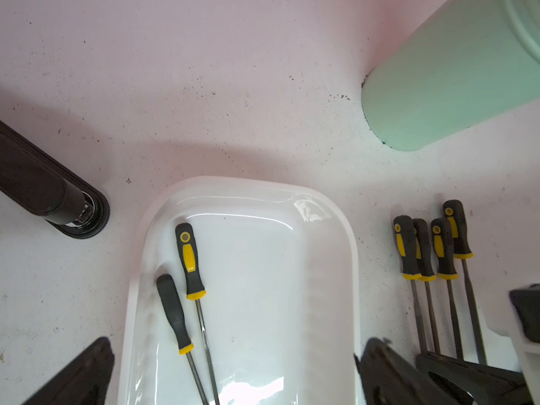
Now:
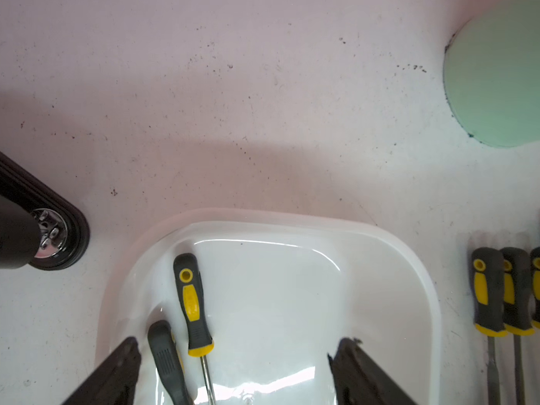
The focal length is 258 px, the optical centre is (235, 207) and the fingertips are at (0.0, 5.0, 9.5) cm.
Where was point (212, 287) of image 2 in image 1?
[203, 251]
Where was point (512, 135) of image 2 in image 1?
[414, 138]
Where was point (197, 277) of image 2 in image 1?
[193, 240]
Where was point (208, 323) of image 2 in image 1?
[201, 276]
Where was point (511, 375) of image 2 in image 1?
[426, 313]
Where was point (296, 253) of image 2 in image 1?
[265, 224]
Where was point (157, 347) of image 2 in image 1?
[164, 290]
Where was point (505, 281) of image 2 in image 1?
[414, 241]
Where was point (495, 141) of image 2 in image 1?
[401, 146]
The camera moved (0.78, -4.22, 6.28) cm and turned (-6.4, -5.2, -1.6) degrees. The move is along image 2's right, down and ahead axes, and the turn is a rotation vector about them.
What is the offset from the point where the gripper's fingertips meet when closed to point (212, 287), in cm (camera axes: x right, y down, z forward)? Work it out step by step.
Same point in image 1: (203, 251)
Lens distortion: small
Without the rotation = (203, 251) rotated by (6.4, 5.2, 1.6) degrees = (226, 221)
Shift in y = 221 - 287 = -66 px
Pixels from centre = 221 - 207 = 14 px
Depth = (focal length · move down - pixels from centre · move ahead) / shift = (258 · (-4.22) - 14 · 6.28) / (-66) = (-1088.76 - 87.92) / (-66) = -1176.68 / (-66) = 17.8 cm
Right of the camera ≈ -1.6 cm
Down from the camera ≈ 5.2 cm
From the fingertips = (right, down, depth) - fingertips = (-1.6, 5.2, 17.8) - (0.0, 5.0, 9.5) = (-1.6, 0.2, 8.3) cm
Between the fingers? no
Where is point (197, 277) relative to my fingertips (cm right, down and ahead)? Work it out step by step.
Same point in image 1: (193, 240)
Lens distortion: small
Without the rotation = (193, 240) rotated by (6.4, 5.2, 1.6) degrees = (217, 210)
Shift in y = 210 - 277 = -67 px
Pixels from centre = 210 - 207 = 3 px
Depth = (focal length · move down - pixels from centre · move ahead) / shift = (258 · (-4.22) - 3 · 6.28) / (-67) = (-1088.76 - 18.84) / (-67) = -1107.6 / (-67) = 16.5 cm
Right of the camera ≈ -2.5 cm
Down from the camera ≈ 4.2 cm
From the fingertips = (right, down, depth) - fingertips = (-2.5, 4.2, 16.5) - (0.0, 5.0, 9.5) = (-2.5, -0.8, 7.0) cm
Between the fingers? no
